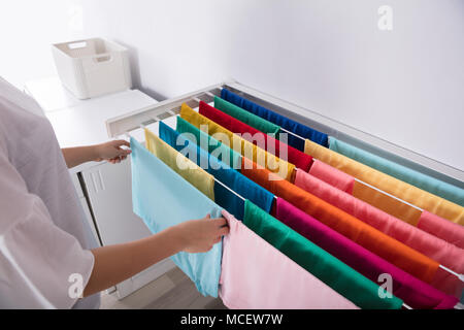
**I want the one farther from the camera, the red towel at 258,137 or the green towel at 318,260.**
The red towel.

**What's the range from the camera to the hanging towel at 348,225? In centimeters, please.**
Around 77.7 cm.

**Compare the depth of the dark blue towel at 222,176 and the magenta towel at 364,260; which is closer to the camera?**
The magenta towel.

